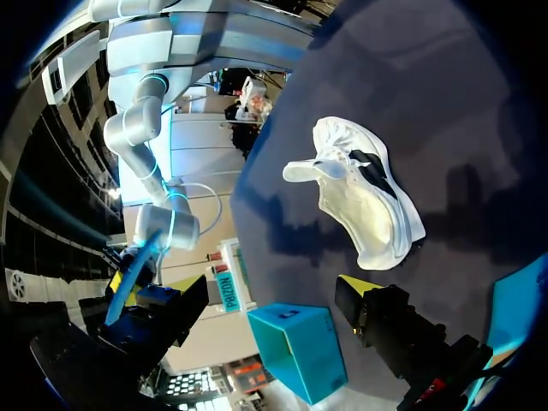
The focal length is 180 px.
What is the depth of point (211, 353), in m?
1.863
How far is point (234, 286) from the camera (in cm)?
167.2
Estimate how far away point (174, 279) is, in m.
1.879
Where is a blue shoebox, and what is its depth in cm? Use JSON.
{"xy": [295, 336], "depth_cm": 35.4}
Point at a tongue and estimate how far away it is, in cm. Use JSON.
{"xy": [309, 170], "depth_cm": 20.9}
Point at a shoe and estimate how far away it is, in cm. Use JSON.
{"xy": [364, 175], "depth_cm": 21.7}
